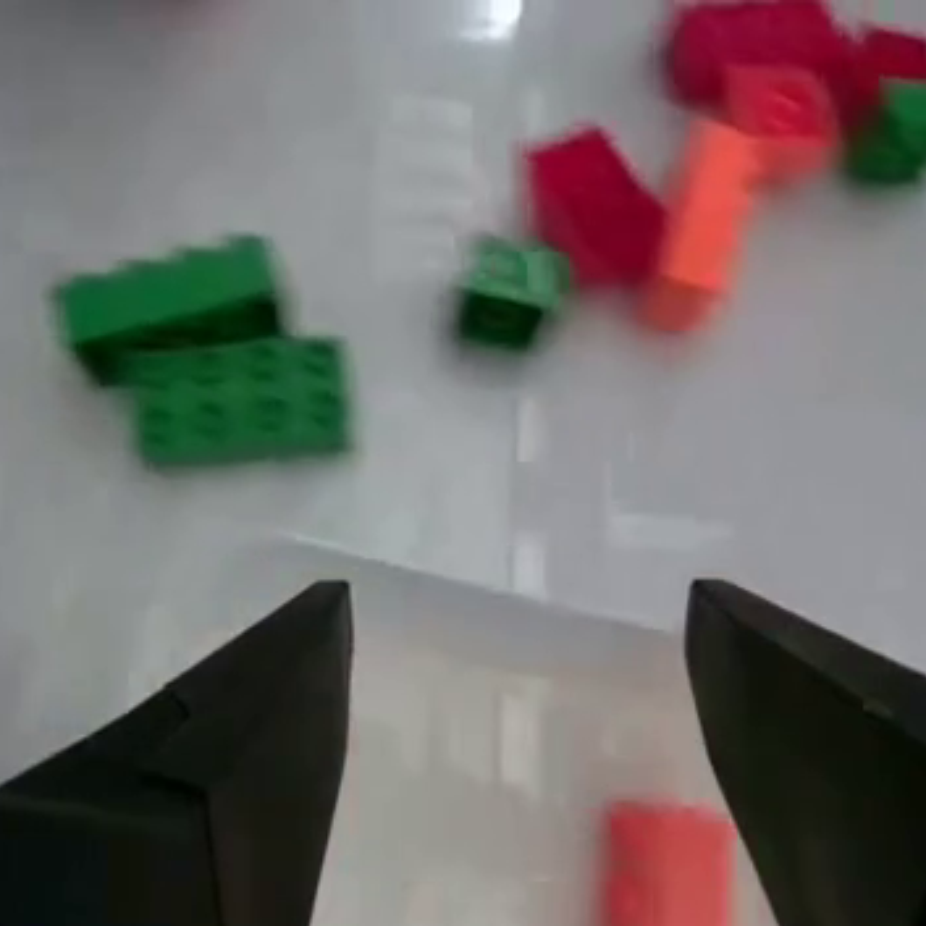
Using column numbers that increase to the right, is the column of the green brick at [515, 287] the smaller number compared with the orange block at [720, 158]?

yes

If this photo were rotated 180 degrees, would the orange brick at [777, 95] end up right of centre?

no

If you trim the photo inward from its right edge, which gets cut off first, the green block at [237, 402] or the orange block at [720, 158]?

the orange block

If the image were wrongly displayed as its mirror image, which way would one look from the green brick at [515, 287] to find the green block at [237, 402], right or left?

right

